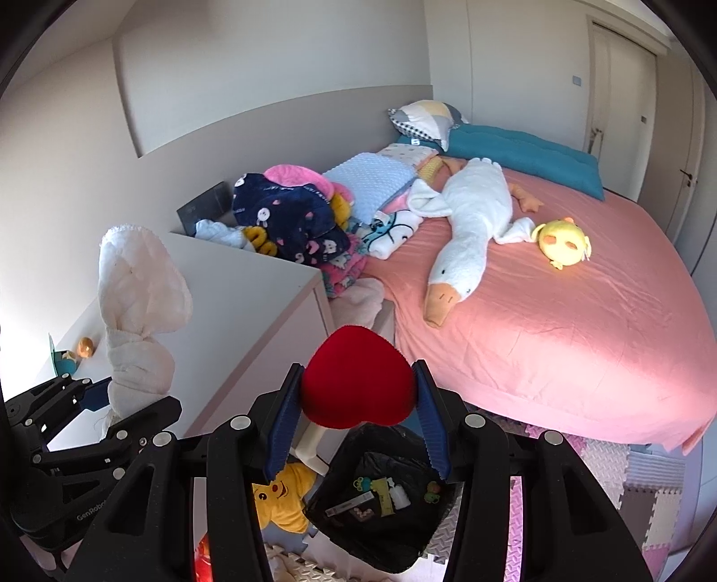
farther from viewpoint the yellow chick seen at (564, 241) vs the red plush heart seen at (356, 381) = the yellow chick
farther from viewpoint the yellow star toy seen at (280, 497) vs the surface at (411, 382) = the yellow star toy seen at (280, 497)
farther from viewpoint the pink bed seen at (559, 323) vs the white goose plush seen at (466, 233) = the white goose plush
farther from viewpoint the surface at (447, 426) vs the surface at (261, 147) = the surface at (261, 147)
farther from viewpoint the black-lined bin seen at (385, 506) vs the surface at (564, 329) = the black-lined bin seen at (385, 506)
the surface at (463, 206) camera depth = 81.2 centimeters
